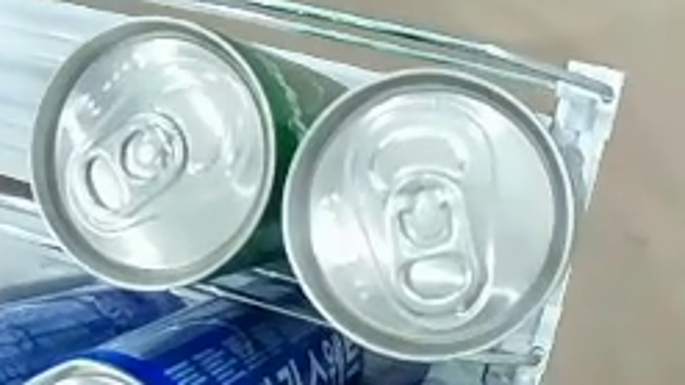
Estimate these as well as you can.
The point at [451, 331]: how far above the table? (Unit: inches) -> 5.6 inches.
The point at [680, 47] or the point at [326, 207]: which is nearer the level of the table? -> The point at [680, 47].
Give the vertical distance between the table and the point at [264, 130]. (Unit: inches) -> 5.5 inches.
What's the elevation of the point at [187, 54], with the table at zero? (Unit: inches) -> 5.5 inches.
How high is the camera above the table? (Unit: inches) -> 12.4 inches.
